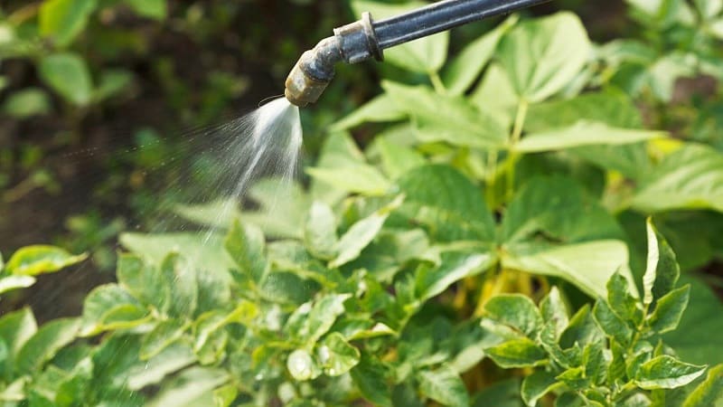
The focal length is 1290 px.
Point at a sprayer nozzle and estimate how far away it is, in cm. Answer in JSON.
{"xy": [303, 86], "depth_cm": 66.3}
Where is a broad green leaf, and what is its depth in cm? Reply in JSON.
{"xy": [583, 137], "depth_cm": 81.2}
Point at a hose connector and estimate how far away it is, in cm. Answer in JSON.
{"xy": [326, 60], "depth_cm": 64.8}
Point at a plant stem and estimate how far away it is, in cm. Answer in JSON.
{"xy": [514, 144], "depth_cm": 84.0}
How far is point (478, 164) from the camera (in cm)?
94.5
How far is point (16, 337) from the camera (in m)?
0.738
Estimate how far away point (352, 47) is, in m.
0.640
